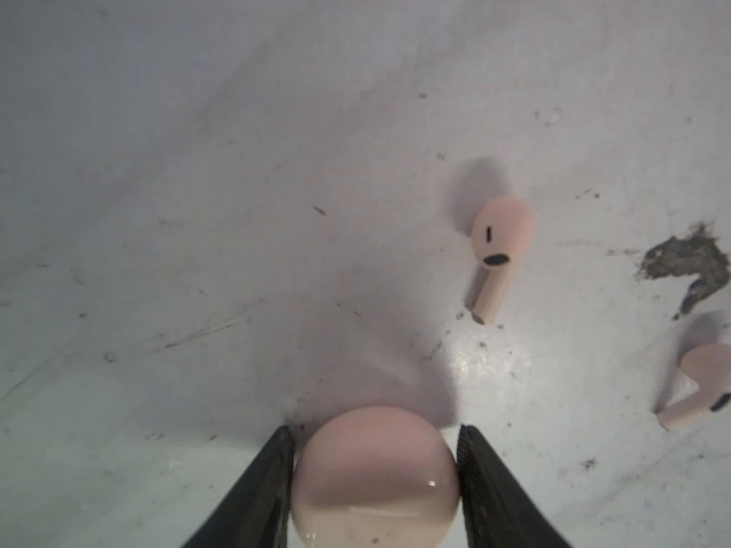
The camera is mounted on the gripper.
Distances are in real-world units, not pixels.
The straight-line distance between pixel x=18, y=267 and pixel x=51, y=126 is 3 centimetres.
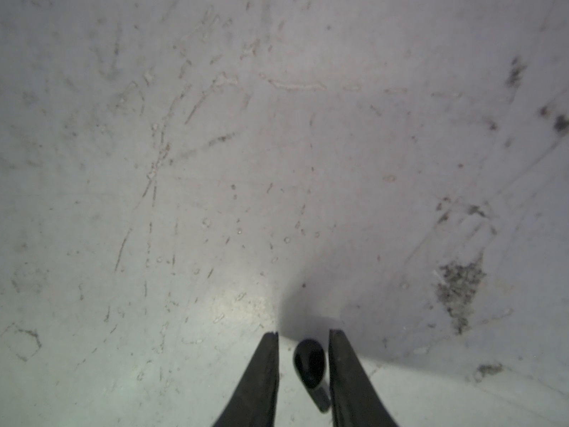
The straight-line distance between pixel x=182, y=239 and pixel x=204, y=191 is 2 centimetres.
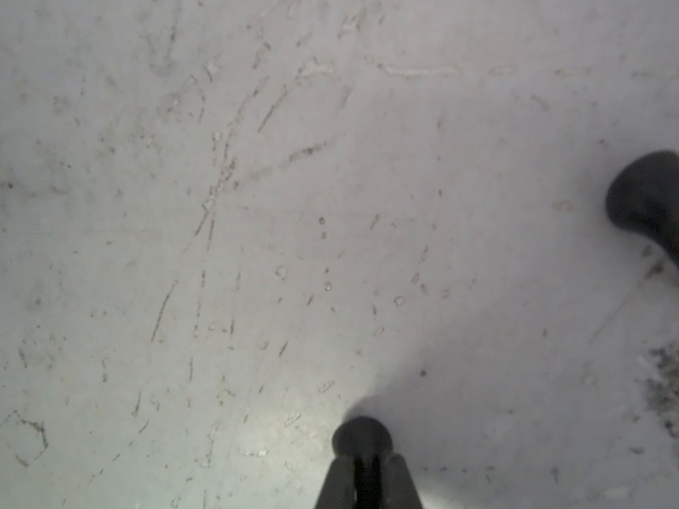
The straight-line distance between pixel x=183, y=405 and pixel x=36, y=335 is 7 centimetres.
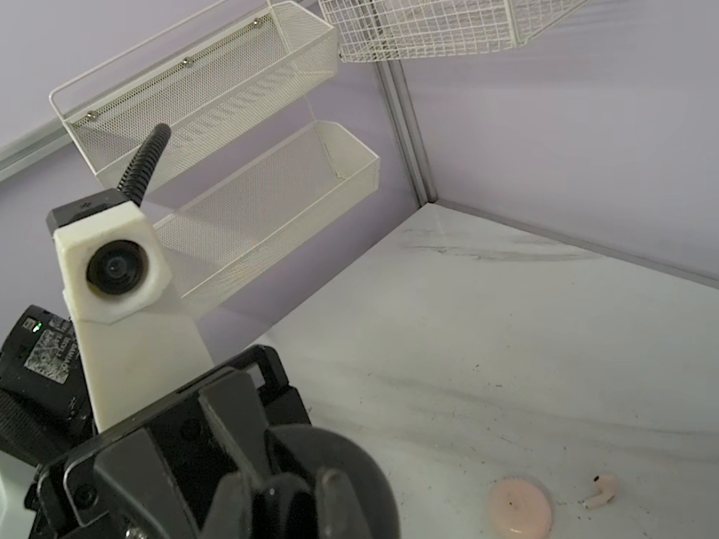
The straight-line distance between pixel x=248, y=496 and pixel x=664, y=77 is 57 centimetres.
